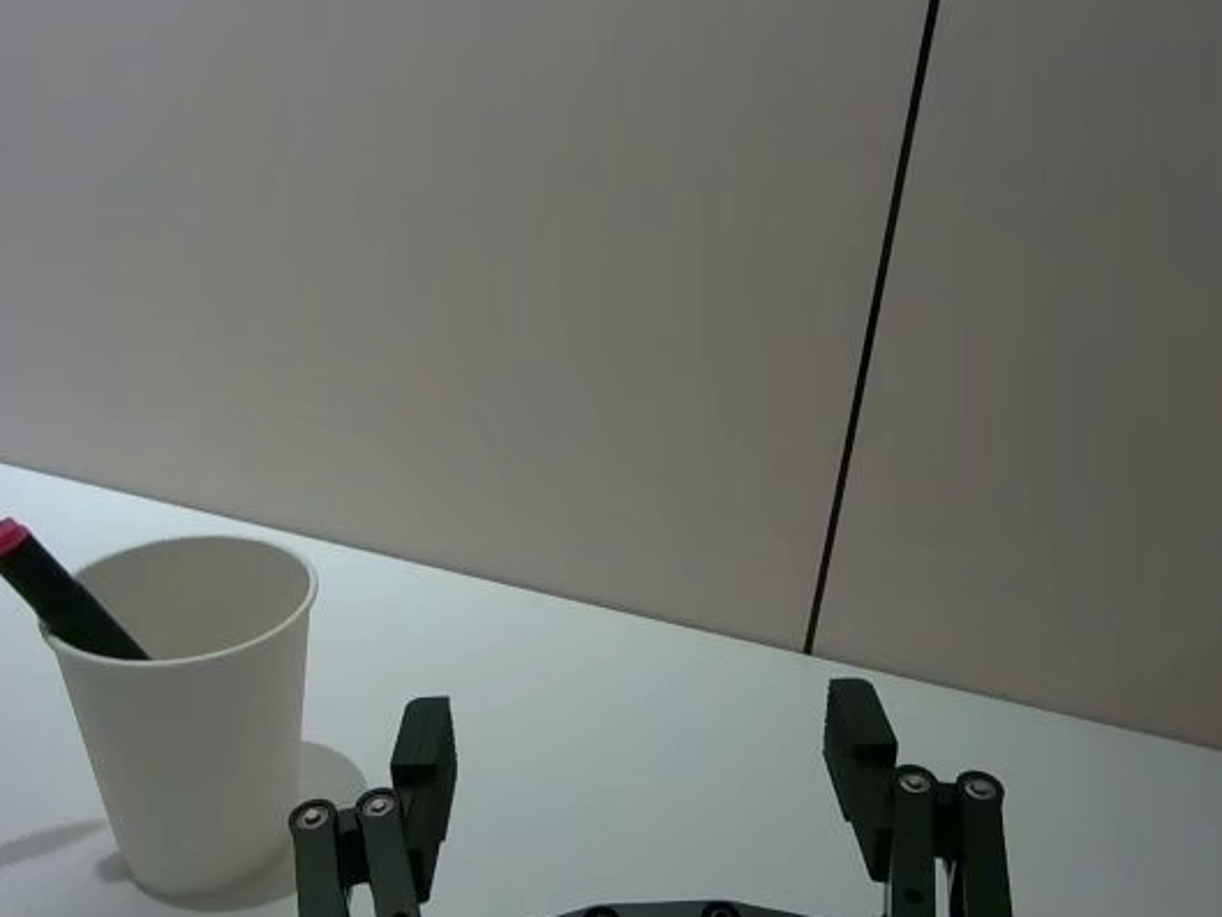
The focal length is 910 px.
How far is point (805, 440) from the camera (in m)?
0.472
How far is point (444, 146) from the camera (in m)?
0.480
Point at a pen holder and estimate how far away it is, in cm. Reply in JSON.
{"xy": [176, 707], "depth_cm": 28.6}
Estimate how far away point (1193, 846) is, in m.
0.405
